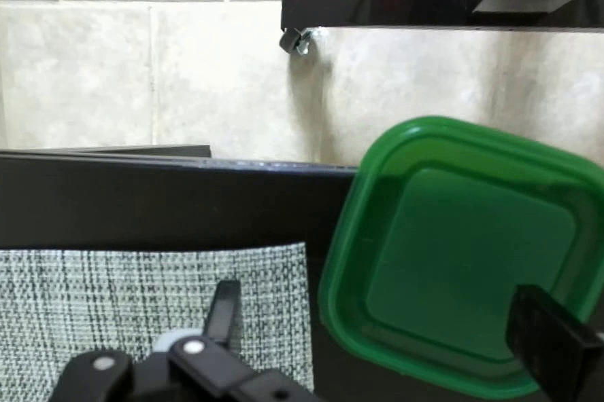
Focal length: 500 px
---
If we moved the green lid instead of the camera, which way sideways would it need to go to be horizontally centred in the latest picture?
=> left
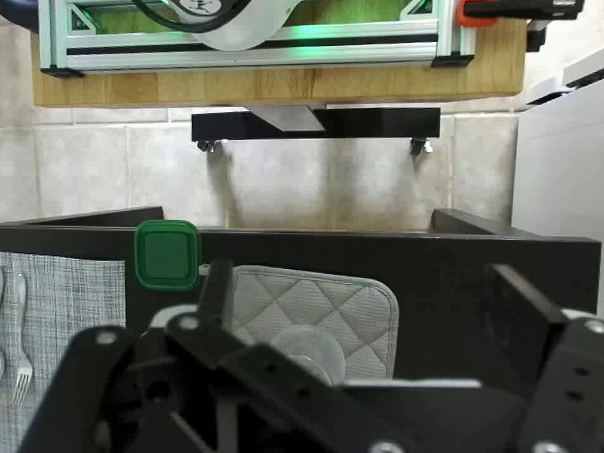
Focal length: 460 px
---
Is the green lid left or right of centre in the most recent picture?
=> left
